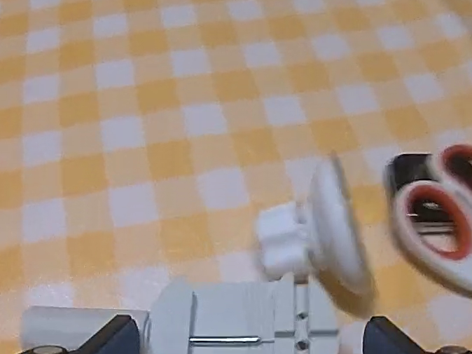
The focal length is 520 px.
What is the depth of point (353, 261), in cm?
17.4
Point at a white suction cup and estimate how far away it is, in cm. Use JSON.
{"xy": [304, 238], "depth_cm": 18.4}
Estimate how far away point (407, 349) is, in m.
0.109
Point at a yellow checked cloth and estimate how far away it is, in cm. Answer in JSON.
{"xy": [78, 77], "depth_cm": 26.3}
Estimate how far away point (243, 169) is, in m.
0.236
